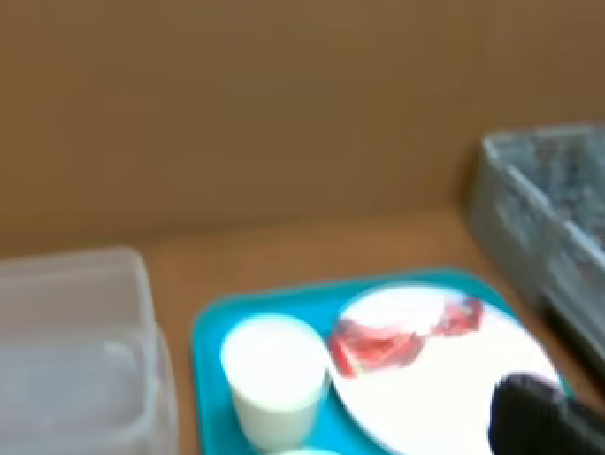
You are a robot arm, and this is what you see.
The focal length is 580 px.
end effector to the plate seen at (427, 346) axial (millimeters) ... 303
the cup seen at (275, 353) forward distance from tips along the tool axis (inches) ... 10.1
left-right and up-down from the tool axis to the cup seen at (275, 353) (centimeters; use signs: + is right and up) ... [+4.1, -22.3]
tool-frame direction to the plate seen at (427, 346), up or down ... down
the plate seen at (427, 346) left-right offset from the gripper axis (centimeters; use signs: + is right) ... +17.3
